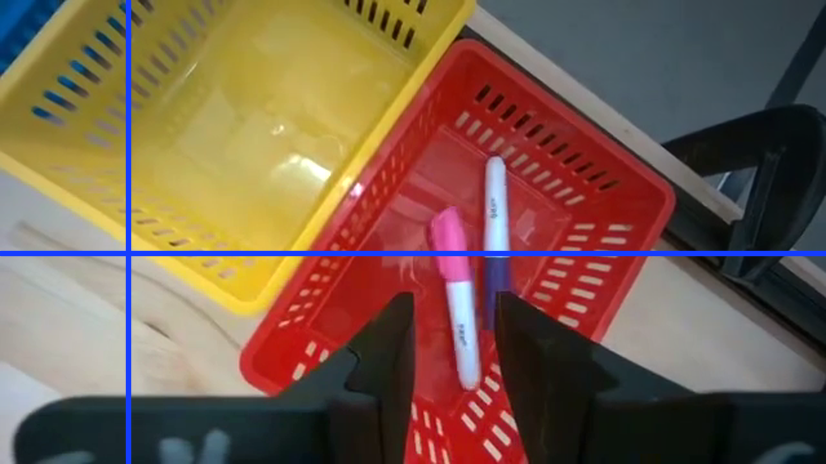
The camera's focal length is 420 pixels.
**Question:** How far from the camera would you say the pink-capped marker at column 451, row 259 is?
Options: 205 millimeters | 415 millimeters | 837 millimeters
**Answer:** 205 millimeters

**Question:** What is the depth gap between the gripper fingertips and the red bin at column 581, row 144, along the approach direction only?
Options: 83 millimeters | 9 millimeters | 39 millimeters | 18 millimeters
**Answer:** 83 millimeters

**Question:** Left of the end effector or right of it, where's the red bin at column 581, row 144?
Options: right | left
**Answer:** right

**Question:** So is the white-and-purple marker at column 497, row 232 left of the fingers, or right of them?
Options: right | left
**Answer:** right

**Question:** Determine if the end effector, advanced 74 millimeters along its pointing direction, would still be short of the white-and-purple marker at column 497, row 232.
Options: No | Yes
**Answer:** Yes

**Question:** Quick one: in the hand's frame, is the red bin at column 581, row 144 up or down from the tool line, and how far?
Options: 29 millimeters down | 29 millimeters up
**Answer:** 29 millimeters up

